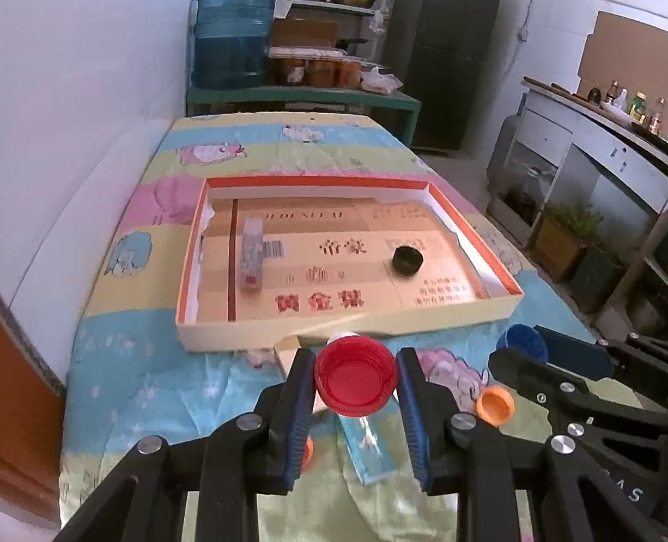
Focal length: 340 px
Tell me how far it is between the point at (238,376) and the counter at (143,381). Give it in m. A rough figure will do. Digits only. 0.07
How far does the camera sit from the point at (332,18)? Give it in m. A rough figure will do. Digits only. 1.80
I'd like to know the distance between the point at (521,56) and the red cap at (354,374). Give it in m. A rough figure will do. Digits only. 2.47
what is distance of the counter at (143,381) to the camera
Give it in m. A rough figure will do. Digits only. 0.20
